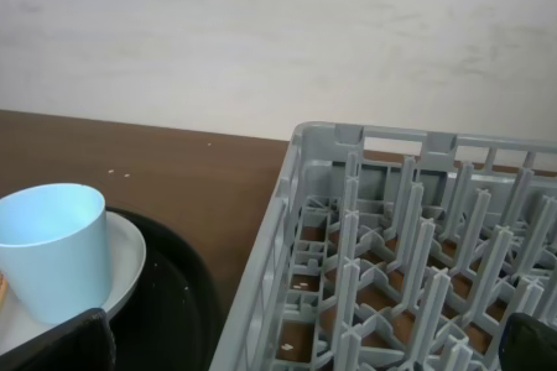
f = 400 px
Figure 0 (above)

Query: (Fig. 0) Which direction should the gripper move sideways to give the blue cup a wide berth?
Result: Right.
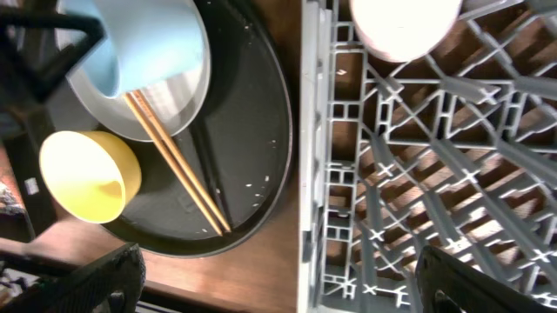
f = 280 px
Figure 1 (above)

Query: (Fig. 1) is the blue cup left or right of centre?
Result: Left.
